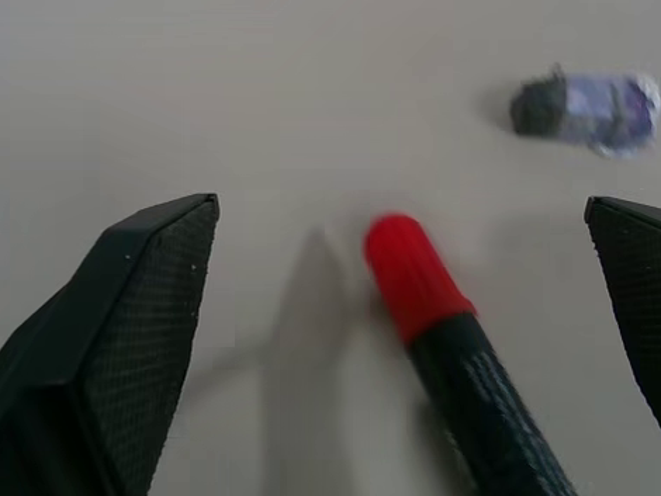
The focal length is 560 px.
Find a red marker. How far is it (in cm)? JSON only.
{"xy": [512, 462], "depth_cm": 10.4}
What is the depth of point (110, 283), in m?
0.07
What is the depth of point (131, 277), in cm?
6.7
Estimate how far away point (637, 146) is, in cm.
16.6
